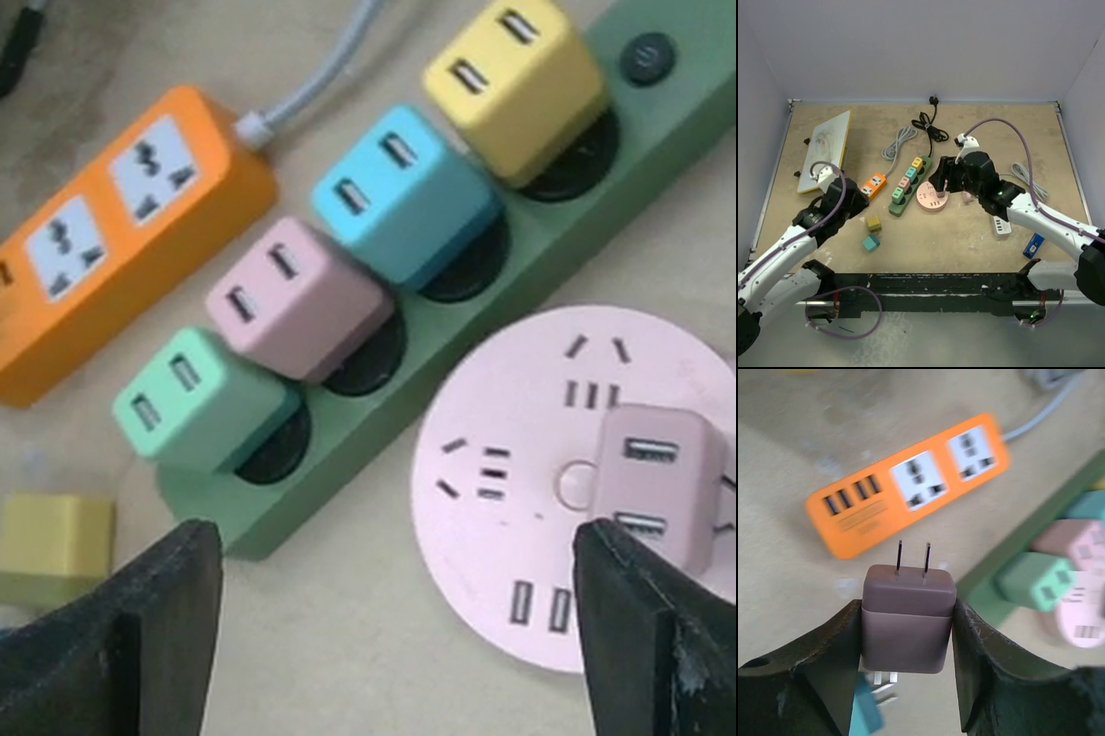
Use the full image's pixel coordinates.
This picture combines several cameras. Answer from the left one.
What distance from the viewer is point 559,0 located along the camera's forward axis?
1.093 ft

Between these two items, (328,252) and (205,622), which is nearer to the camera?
(205,622)

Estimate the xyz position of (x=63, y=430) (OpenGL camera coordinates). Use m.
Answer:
(-0.130, -0.027, -0.404)

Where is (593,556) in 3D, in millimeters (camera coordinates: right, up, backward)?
(33, -27, -132)

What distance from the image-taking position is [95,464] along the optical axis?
0.392 m

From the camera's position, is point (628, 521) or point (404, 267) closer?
point (628, 521)

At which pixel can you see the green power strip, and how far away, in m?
(675, 60), 0.279 m

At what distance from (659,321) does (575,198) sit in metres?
0.047

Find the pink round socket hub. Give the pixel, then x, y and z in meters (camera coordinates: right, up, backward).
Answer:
(487, 489), at (0.037, -0.037, -0.282)

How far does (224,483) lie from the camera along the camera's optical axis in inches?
12.80

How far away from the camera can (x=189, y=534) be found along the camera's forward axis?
134mm

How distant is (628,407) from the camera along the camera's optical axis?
22.3 cm

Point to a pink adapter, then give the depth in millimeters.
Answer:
(656, 473), 216 millimeters

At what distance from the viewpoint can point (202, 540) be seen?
0.445 ft

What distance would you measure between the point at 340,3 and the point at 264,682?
0.263m

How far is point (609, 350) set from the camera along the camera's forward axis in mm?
273

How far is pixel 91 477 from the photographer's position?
39.2 cm

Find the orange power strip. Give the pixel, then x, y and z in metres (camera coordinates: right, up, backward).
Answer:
(95, 274), at (-0.105, 0.036, -0.368)

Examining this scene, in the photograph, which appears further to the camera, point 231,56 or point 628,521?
point 231,56

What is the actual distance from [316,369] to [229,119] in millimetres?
127

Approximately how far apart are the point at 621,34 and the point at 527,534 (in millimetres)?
155
